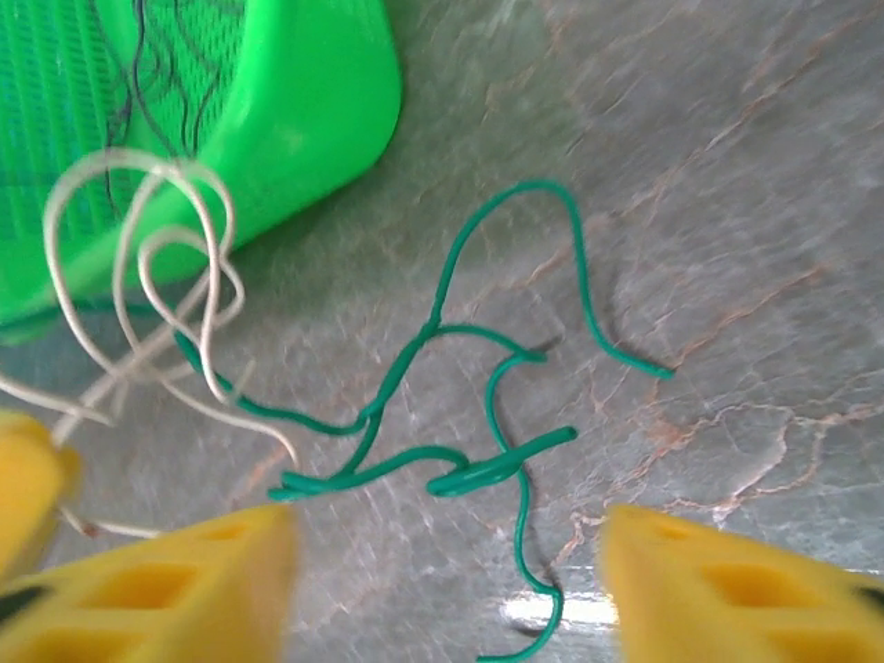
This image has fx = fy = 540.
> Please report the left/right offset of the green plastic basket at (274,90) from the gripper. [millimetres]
Looks like 45 millimetres to the left.
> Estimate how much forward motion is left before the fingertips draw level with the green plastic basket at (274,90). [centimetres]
Close to 8.2 centimetres.
